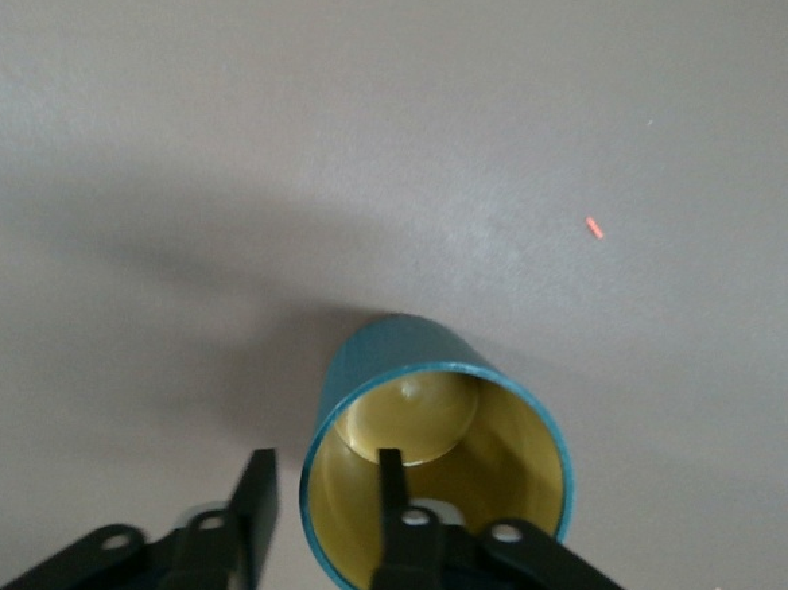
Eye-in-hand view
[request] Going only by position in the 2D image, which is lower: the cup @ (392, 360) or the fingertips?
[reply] The fingertips.
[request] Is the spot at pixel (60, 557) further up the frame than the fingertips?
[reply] No.
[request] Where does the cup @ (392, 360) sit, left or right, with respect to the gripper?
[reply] Right.
